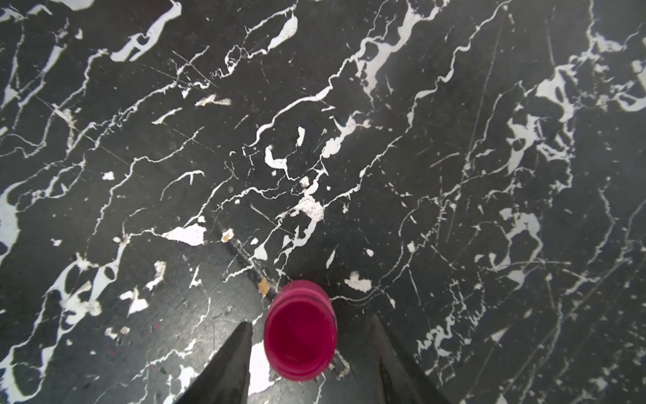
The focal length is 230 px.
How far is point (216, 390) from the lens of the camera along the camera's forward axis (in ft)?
0.19

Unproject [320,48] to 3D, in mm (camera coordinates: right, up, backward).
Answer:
(4, 87, -136)

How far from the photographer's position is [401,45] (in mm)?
138

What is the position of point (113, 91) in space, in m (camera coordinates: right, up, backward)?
(-0.116, 0.061, -0.131)

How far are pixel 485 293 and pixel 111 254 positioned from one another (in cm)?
20.7

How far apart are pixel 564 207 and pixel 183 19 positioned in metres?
0.25

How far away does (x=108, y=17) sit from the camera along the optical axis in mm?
135

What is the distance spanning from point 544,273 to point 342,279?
116mm

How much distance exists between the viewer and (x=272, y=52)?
0.14m

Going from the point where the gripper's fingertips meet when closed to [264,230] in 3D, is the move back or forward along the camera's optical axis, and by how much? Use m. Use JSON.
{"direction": "forward", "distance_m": 0.030}

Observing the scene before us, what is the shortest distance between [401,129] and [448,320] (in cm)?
10.3

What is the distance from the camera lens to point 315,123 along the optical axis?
0.432 feet

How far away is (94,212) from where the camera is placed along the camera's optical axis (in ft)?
0.41

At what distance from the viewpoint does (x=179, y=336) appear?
0.391 ft

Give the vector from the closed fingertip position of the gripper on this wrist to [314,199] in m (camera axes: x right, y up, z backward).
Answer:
(-0.001, 0.053, -0.033)

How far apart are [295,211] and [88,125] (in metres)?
0.13

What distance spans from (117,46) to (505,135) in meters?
0.24

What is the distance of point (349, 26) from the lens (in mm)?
138

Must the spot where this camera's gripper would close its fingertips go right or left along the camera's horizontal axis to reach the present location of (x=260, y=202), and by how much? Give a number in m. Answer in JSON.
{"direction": "left", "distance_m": 0.030}

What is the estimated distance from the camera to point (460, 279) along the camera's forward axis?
4.96 inches

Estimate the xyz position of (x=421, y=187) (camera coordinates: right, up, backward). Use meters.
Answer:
(0.062, 0.009, -0.130)

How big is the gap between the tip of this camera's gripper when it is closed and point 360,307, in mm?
37
